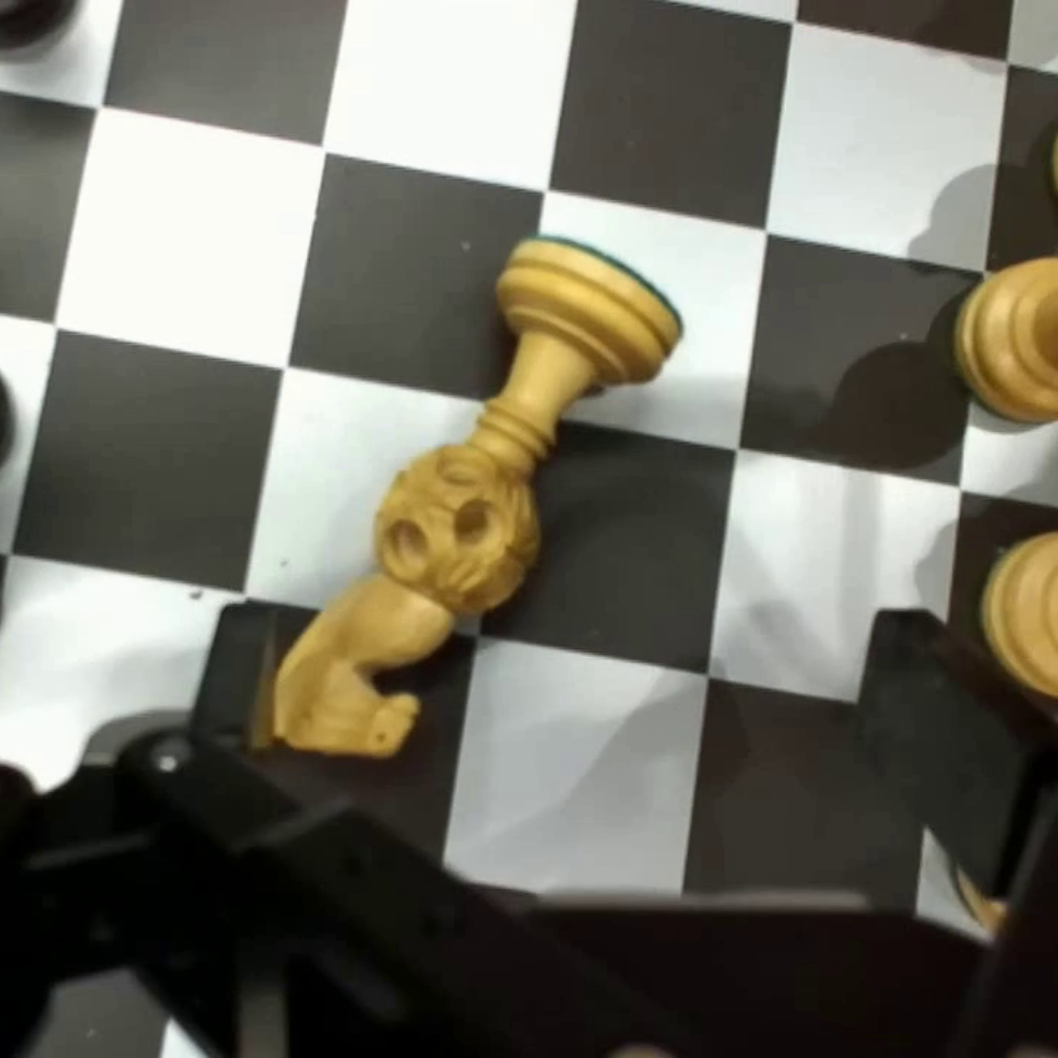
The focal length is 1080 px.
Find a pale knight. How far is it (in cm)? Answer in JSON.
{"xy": [459, 531], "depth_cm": 16.0}
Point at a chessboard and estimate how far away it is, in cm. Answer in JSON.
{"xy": [659, 545], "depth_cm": 18.4}
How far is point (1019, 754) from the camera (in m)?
0.124
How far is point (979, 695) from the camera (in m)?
0.131
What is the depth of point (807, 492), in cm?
18.6
